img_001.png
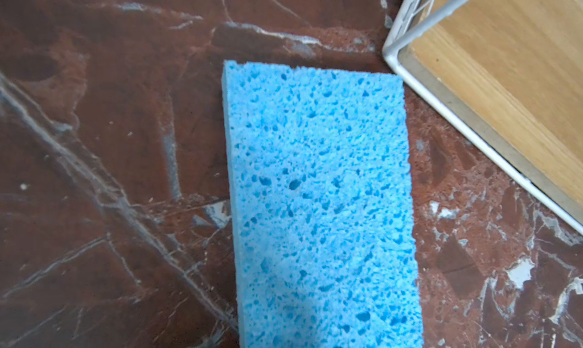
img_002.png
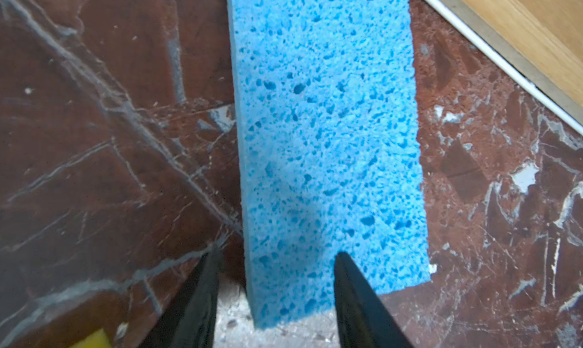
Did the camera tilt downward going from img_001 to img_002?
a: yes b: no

a

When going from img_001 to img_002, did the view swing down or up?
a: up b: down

b

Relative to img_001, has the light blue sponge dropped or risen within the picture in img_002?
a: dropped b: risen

b

